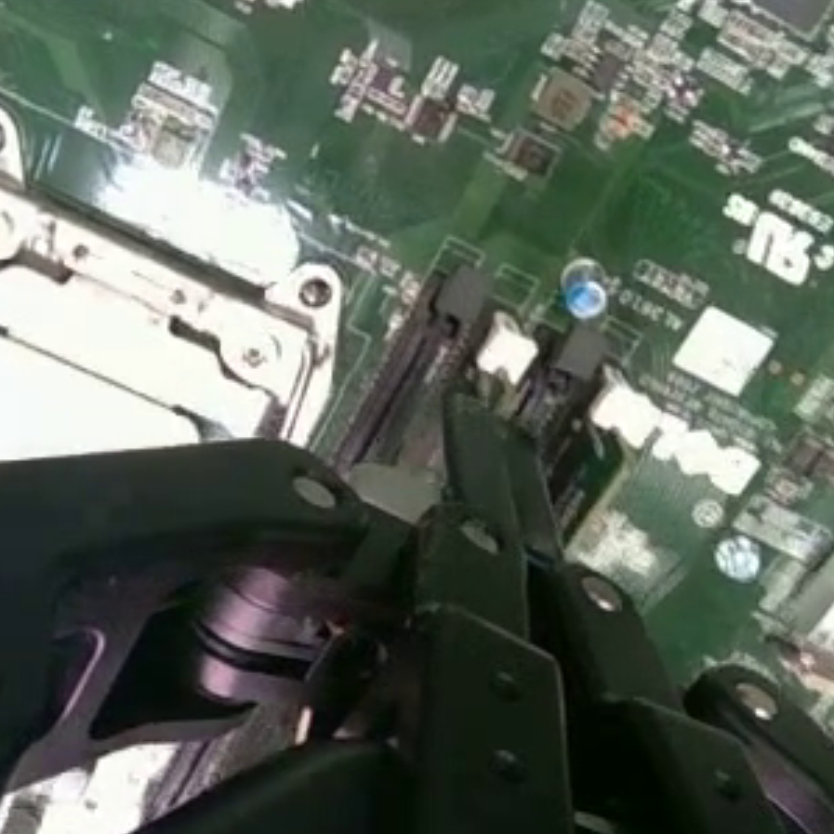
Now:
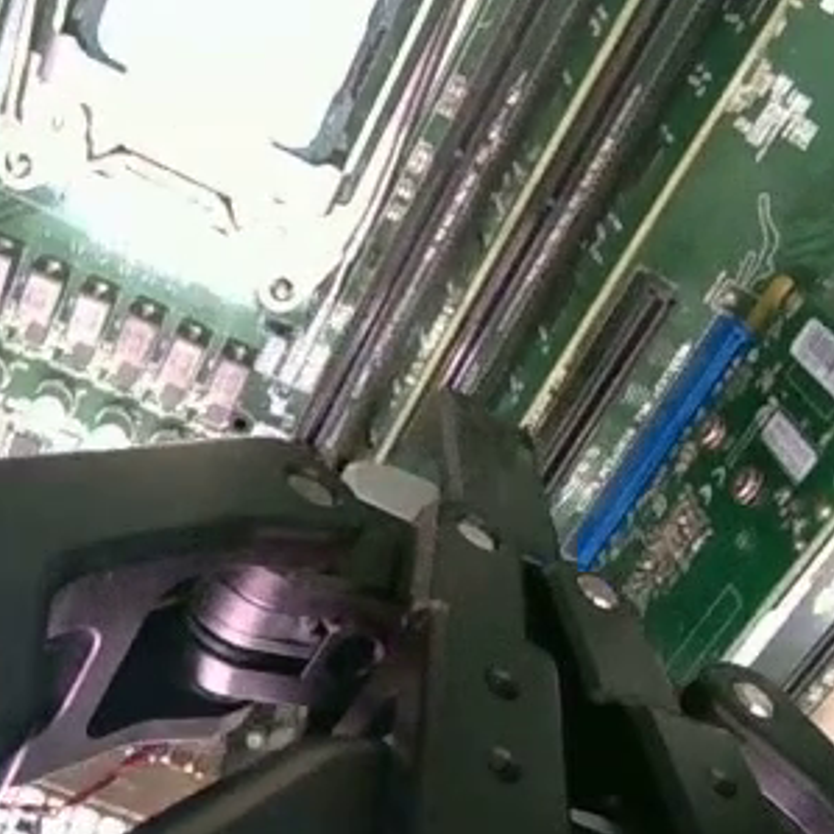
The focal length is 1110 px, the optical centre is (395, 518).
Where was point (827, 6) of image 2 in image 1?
[658, 455]
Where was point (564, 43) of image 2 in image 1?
hidden
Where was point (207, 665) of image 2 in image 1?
moved
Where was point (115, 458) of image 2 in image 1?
on the gripper
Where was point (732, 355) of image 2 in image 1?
hidden
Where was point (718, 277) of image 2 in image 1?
hidden
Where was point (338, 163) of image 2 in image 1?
hidden
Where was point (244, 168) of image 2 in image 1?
hidden
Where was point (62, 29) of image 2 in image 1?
out of view
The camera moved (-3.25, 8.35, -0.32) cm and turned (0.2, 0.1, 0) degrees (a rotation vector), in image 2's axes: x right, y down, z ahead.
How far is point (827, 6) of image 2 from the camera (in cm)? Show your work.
Match in image 1: (658, 455)
Lens distortion: small
With the camera's turn undone = (658, 455) rotated by (-0.2, -0.1, 0) degrees = (656, 459)
Shift in y = 459 - 6 = 453 px
Pixels from centre = 459 - 518 = -59 px
Depth = (focal length * move down - pixels from centre * move ahead) / shift = (1110 * 8.35 - (-59) * (-0.32)) / 453 = (9268.5 - 18.88) / 453 = 9249.62 / 453 = 20.4 cm
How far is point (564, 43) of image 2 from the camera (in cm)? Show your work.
Match in image 1: hidden, so can't triangulate
Depth by eye ~ 20.2 cm
